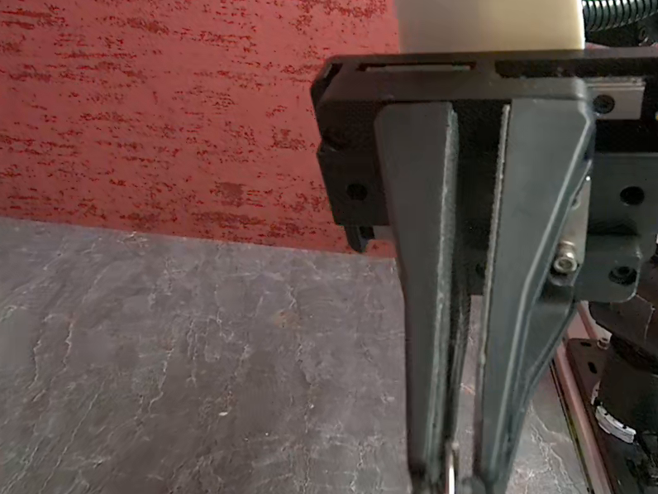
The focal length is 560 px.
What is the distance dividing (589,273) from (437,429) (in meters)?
0.08

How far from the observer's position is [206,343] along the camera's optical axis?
1.760 ft

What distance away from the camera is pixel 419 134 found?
0.13 meters

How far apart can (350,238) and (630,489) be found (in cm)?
31.2

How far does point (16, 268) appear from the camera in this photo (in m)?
0.65

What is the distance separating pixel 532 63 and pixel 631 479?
0.34 meters

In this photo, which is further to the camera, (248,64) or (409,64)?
(248,64)

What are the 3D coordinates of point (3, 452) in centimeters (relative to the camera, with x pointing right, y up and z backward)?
(-20.6, -12.3, -43.4)

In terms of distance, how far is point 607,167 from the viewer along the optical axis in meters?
0.14

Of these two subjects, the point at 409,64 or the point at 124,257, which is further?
the point at 124,257

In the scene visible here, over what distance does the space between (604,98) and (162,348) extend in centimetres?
46.2

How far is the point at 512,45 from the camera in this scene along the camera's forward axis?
14.2 cm

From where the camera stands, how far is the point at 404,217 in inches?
4.82

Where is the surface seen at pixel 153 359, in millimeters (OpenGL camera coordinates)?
(-139, -85, -519)

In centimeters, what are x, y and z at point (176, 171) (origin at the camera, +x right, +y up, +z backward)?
(-18.5, 9.4, -76.7)

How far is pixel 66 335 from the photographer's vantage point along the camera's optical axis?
1.795ft

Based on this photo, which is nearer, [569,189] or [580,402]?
[569,189]

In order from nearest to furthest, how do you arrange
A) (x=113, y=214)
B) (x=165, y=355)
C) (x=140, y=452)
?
(x=140, y=452)
(x=165, y=355)
(x=113, y=214)

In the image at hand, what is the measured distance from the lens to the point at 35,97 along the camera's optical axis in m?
0.76

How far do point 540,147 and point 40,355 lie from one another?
49.8 cm

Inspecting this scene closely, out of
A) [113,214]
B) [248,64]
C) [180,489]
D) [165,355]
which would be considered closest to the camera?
[180,489]

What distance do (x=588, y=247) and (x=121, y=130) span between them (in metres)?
0.70

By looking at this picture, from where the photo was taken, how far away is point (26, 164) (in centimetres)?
80.1
